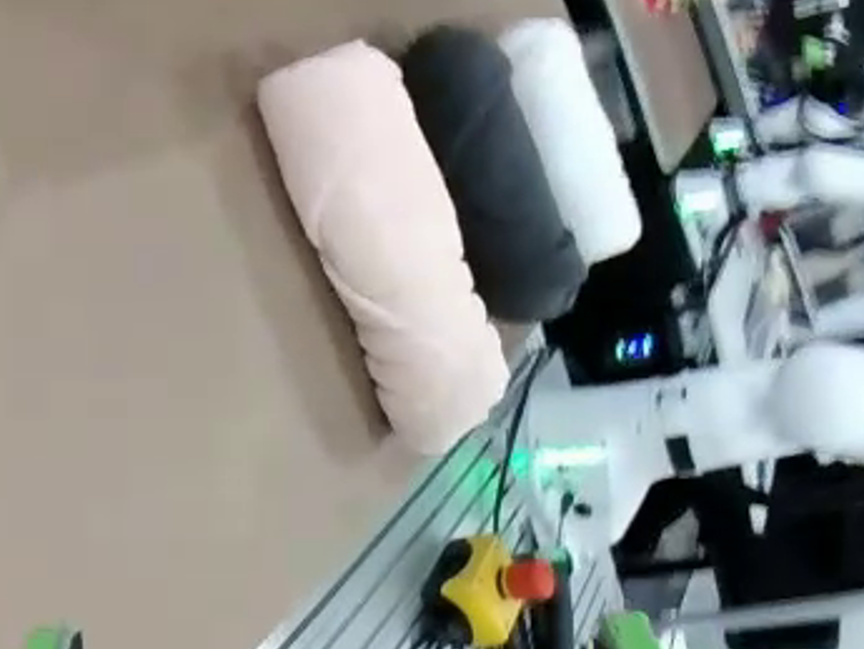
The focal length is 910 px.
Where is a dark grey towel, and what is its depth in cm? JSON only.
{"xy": [519, 246], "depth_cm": 59.6}
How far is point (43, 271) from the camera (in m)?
0.34
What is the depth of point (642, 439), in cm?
95.1
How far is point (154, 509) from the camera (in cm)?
36.5
